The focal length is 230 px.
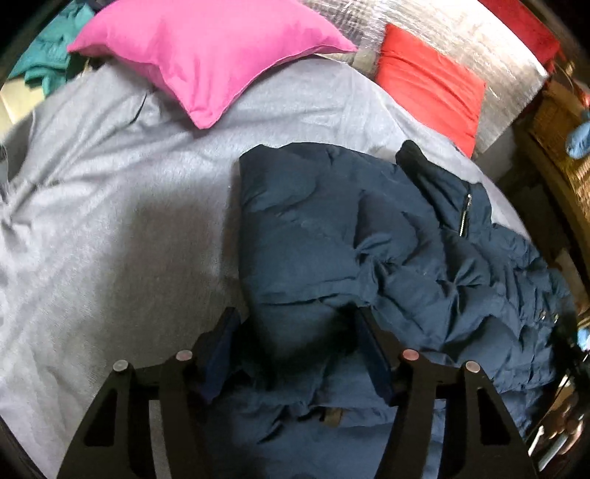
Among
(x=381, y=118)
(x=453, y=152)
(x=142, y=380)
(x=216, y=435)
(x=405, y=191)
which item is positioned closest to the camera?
(x=142, y=380)

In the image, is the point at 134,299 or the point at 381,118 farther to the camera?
the point at 381,118

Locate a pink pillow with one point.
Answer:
[206, 48]

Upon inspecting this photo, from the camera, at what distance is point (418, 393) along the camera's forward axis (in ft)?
0.171

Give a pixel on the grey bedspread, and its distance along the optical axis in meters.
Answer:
(110,221), 0.135 meters

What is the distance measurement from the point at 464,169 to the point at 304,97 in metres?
0.382

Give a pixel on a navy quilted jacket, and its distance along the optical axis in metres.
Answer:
(368,251), 0.135 metres

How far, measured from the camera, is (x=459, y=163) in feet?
1.245

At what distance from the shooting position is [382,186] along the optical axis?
198 millimetres

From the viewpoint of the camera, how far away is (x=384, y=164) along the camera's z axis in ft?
0.728

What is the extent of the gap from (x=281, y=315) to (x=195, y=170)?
14.8 centimetres

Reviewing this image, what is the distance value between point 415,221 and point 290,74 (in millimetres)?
278

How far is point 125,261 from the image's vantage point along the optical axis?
0.419 ft

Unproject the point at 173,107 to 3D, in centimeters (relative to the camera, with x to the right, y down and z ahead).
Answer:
(-16.6, -19.7, 22.8)

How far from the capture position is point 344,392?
97 mm

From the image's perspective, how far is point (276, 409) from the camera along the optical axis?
0.101 m

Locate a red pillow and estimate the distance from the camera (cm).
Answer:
[431, 85], 41.7 cm

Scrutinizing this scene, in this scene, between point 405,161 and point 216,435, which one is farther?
point 405,161

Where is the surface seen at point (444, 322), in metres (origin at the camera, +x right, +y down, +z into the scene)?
(0.096, 0.045, 0.118)

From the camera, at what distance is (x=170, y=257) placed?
140 mm

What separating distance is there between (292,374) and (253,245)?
72 mm
